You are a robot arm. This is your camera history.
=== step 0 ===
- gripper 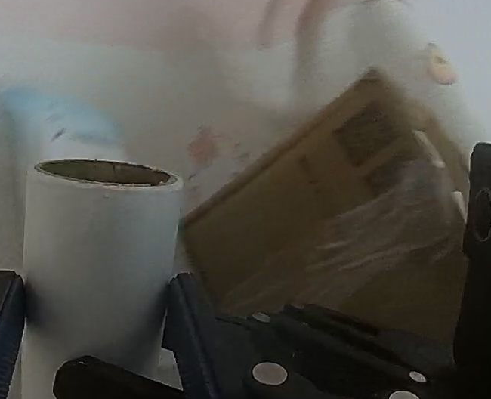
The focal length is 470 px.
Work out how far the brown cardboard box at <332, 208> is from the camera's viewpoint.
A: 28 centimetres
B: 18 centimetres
A: 28 centimetres
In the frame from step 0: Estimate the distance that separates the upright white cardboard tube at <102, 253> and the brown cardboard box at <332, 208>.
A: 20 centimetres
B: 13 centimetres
A: 20 centimetres
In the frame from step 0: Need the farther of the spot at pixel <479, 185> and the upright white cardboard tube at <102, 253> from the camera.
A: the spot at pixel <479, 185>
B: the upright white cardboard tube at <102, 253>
A: the spot at pixel <479, 185>
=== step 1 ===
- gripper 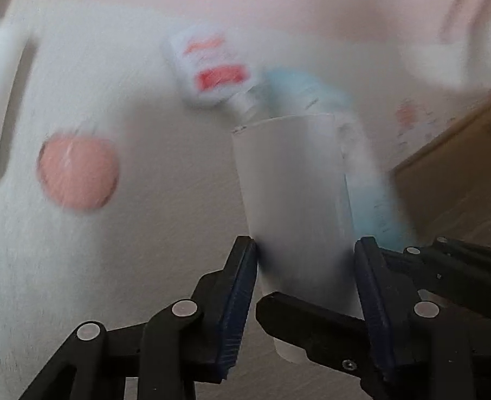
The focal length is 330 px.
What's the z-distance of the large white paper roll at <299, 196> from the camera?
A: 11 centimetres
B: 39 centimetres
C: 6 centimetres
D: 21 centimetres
A: 11 centimetres
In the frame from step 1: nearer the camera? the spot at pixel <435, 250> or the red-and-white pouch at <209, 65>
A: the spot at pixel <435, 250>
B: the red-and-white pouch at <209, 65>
A: the spot at pixel <435, 250>
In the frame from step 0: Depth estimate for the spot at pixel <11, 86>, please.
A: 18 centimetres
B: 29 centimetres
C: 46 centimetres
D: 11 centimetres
B: 29 centimetres
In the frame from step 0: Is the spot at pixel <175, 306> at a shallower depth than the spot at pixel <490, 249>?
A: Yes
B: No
A: Yes
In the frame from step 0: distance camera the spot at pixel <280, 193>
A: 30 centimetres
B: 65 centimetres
A: 30 centimetres
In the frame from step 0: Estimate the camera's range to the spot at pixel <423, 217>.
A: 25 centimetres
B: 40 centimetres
A: 25 centimetres
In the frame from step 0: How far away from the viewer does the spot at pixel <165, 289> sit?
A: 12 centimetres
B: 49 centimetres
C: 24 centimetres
A: 12 centimetres
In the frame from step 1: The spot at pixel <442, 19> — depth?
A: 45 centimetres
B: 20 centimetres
A: 45 centimetres
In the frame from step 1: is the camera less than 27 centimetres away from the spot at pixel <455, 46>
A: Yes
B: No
B: No
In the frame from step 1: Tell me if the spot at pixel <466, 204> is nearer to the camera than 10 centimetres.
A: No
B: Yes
A: No
